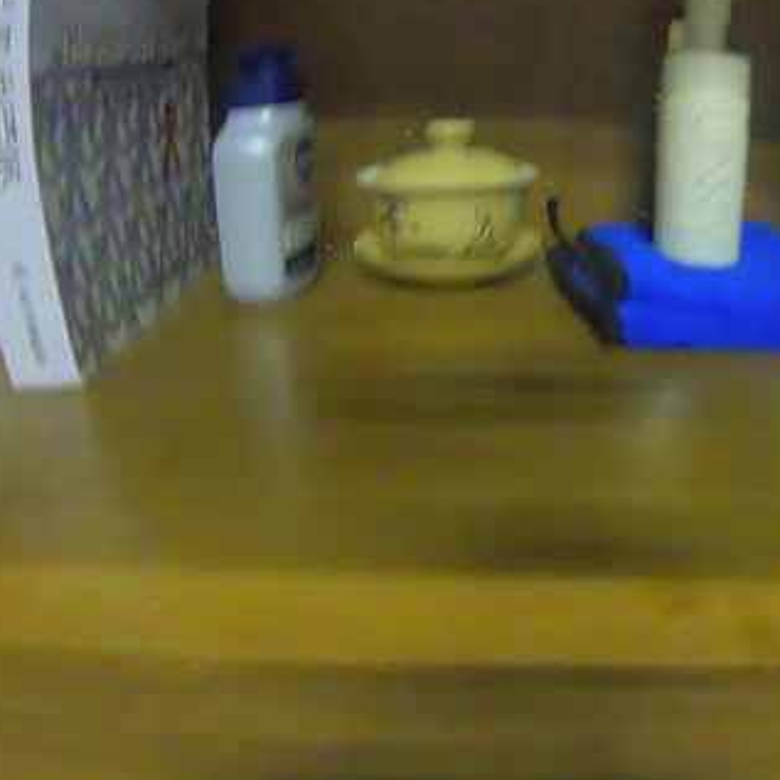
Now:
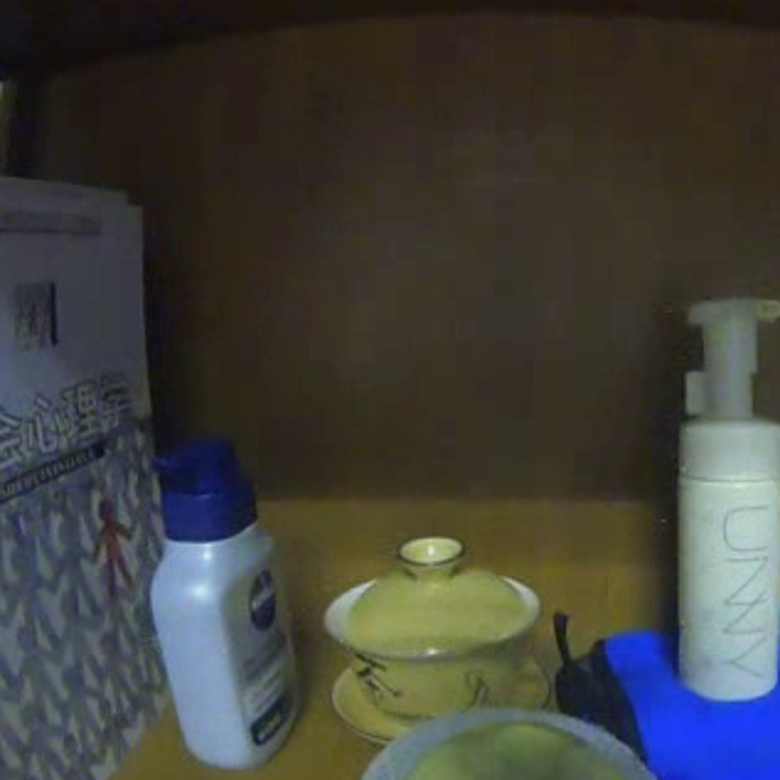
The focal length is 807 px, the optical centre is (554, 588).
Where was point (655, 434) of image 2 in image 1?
[642, 79]
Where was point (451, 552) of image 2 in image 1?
[466, 131]
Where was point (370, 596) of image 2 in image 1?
[393, 164]
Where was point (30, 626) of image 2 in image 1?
[107, 177]
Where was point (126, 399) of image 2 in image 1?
[191, 37]
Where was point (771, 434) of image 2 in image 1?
[739, 64]
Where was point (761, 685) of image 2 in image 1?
[725, 257]
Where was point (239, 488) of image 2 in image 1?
[294, 76]
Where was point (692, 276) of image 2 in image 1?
out of view
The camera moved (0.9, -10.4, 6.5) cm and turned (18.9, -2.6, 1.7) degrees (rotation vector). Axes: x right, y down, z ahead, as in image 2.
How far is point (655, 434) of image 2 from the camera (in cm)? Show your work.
Same point in image 1: (642, 79)
Lens distortion: too large to triangulate
Depth by eye ≈ 37.6 cm
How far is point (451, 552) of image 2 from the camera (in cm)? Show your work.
Same point in image 1: (466, 131)
Lens distortion: too large to triangulate
Depth by eye ≈ 30.7 cm
